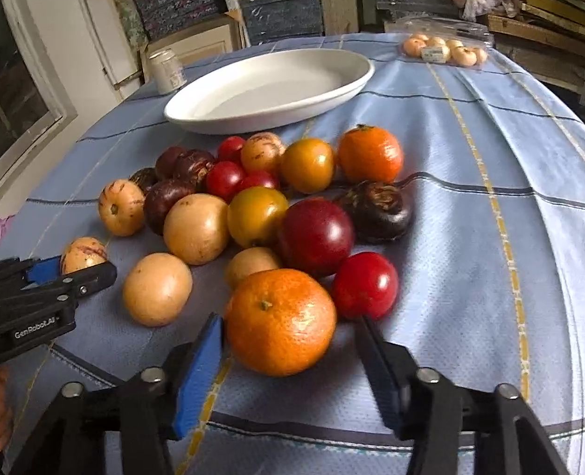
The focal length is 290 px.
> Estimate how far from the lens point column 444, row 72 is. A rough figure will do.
Somewhere near 0.33 meters.
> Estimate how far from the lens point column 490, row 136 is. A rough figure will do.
Somewhere near 0.21 meters.
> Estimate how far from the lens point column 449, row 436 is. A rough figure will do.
Somewhere near 0.05 meters.
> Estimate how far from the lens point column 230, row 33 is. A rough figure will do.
Somewhere near 1.11 meters.
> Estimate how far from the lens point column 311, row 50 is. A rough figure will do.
Somewhere near 0.37 meters.
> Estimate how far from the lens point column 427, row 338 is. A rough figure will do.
Somewhere near 0.12 meters.
